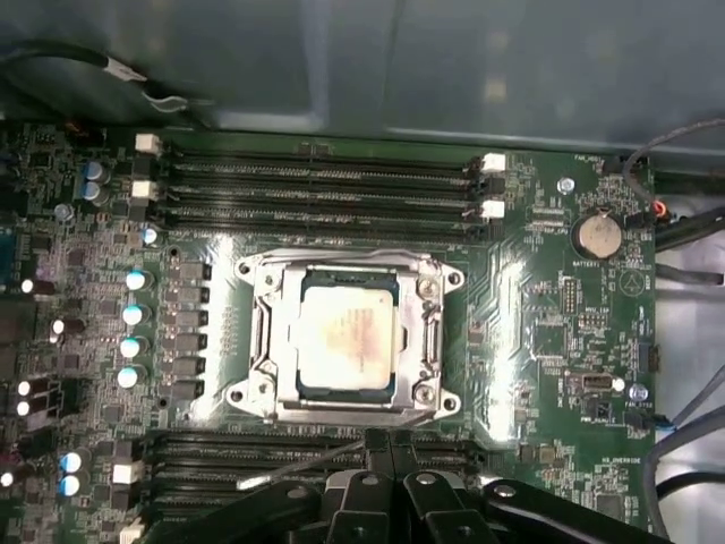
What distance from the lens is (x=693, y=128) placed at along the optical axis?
0.175 m

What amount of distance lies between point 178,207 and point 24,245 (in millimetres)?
70

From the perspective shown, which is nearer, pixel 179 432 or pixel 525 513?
pixel 525 513

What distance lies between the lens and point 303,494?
0.347 ft

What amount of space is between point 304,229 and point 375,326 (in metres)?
0.053

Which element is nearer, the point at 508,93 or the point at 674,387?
the point at 508,93

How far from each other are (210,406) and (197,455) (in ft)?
0.068

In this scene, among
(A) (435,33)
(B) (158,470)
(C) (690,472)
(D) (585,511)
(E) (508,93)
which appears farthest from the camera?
(C) (690,472)

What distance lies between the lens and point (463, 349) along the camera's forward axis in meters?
0.202

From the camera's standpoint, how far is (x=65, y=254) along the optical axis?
197mm

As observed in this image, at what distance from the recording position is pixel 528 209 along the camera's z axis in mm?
209

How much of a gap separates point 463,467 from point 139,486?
5.25 inches

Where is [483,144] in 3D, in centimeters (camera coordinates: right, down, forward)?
(5.8, -6.2, 20.9)

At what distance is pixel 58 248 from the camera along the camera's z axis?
7.77 inches

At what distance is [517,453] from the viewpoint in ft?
0.655

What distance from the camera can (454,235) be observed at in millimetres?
201

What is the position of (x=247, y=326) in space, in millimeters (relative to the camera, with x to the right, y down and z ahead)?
(-49, 22, 198)

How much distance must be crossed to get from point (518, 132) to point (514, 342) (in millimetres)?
94

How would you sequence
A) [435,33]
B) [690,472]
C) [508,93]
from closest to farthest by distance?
[435,33] < [508,93] < [690,472]

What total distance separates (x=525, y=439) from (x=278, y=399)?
0.365 feet

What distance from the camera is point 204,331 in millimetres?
197

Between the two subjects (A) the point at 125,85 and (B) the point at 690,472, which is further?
(B) the point at 690,472

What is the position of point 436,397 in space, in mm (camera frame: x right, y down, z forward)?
(33, 52, 195)
